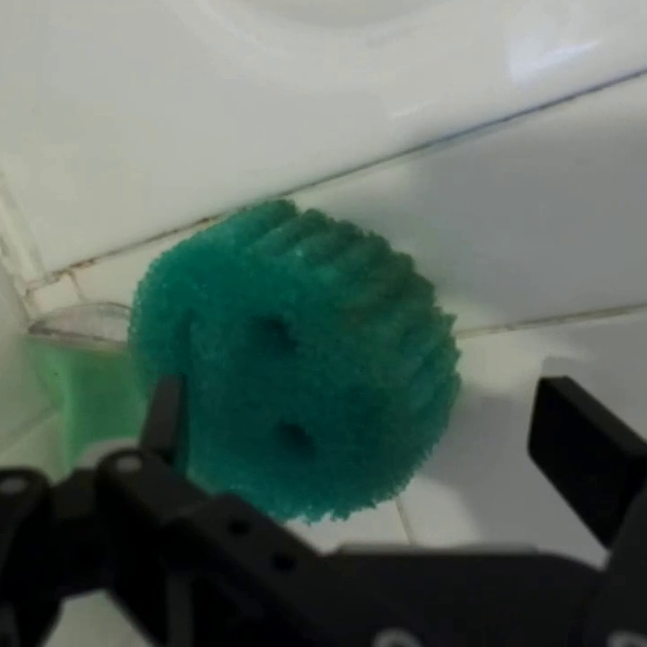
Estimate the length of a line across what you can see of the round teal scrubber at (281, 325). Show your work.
True size: about 8.9 cm
Edge pixels: (222, 220), (380, 501)
Size in pixels = sqrt((380 - 222)^2 + (501 - 220)^2) = 322 px
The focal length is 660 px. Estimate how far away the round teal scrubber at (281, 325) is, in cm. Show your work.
Depth = focal length * true size / size in pixels = 660 * 8.9 / 322 = 18.2 cm
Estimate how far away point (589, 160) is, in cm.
16.0
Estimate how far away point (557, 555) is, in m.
0.096
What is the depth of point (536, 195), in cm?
17.0
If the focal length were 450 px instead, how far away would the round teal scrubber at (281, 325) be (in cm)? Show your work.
Depth = focal length * true size / size in pixels = 450 * 8.9 / 322 = 12.4 cm
